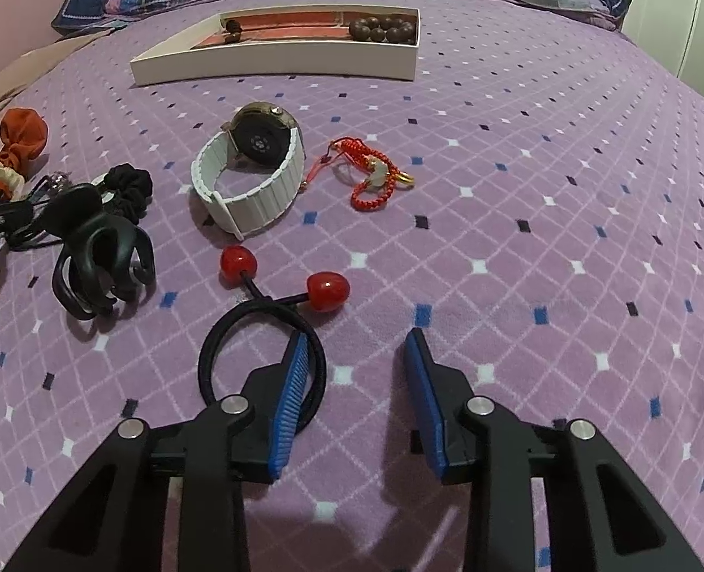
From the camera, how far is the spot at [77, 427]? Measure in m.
0.103m
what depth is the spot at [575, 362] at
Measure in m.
0.119m
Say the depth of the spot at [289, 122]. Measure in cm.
16.9cm
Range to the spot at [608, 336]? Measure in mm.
124mm
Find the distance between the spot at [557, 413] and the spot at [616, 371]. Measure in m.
0.037m
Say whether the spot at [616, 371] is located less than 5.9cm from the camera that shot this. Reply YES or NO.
NO
